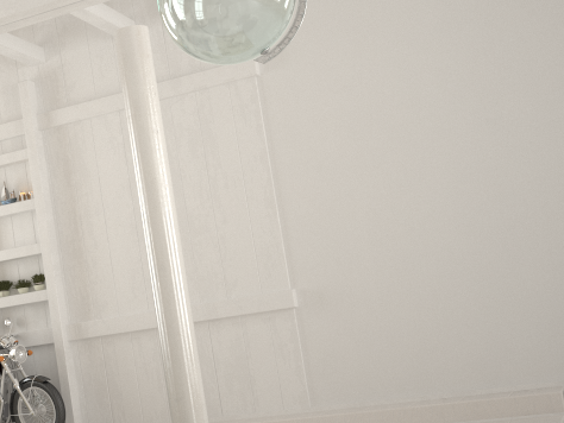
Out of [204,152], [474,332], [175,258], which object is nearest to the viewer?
[175,258]

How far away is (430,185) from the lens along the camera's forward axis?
9933 mm

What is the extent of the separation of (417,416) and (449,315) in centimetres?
103

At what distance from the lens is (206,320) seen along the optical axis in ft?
33.8

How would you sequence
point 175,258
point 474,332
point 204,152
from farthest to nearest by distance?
point 204,152
point 474,332
point 175,258

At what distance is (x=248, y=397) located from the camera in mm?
10210

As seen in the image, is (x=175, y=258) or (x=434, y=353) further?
(x=434, y=353)

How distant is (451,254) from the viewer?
9.84 metres

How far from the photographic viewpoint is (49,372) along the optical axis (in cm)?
1079

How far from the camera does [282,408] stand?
1011cm

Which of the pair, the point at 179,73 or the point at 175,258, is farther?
the point at 179,73

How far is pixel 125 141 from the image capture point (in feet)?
35.2

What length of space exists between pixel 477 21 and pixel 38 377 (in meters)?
5.21

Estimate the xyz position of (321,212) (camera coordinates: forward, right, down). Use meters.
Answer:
(10.17, 0.35, 0.01)

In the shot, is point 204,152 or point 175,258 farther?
point 204,152

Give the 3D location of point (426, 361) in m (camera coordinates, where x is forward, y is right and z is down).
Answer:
(9.83, 1.24, 1.33)

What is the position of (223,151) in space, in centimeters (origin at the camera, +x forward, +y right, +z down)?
(1044, -57, -58)

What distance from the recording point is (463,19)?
9954 millimetres

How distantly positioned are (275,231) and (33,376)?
2.77 meters

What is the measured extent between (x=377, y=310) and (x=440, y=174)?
4.37 feet

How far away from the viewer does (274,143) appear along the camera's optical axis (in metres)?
10.3

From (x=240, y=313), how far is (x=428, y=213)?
6.30 ft

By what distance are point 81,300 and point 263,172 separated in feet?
7.48
